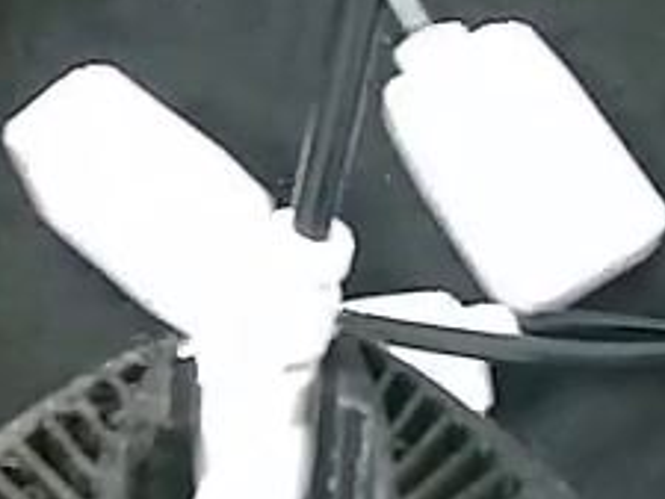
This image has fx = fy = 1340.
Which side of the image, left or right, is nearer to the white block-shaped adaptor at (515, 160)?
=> Right.
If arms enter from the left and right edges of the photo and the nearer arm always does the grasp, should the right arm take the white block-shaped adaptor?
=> Yes.
